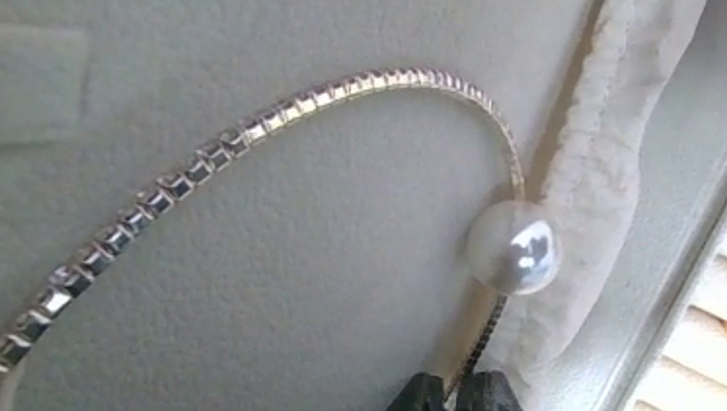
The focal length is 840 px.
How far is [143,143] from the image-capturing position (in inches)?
2.93

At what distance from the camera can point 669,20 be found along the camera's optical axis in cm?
13.4

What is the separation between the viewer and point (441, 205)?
0.386ft

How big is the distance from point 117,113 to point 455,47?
0.150 ft

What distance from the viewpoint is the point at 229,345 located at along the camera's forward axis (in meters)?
0.094

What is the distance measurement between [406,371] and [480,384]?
14 mm

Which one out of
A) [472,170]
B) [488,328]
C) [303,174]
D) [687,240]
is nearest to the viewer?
[303,174]

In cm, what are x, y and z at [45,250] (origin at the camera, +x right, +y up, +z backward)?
(-2.5, -0.4, -7.2)

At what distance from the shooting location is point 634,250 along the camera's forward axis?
0.173 meters

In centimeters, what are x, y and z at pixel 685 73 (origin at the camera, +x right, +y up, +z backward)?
(6.3, 2.6, -15.9)

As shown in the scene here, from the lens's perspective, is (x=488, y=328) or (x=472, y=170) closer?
(x=472, y=170)

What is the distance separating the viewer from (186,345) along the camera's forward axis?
0.089m

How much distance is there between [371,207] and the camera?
0.342 feet

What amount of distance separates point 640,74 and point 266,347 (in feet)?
0.257

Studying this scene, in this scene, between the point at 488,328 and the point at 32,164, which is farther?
the point at 488,328

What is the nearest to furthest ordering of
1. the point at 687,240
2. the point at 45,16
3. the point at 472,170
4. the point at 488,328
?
the point at 45,16
the point at 472,170
the point at 488,328
the point at 687,240

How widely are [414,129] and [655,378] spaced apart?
11.1cm

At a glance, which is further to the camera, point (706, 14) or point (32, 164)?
point (706, 14)

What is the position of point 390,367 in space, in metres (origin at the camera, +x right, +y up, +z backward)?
(0.004, -0.024, -0.127)

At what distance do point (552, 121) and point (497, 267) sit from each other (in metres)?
0.025

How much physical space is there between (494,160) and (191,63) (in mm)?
59

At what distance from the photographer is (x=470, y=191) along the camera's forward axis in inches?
4.81

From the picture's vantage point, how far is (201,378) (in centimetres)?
9.3
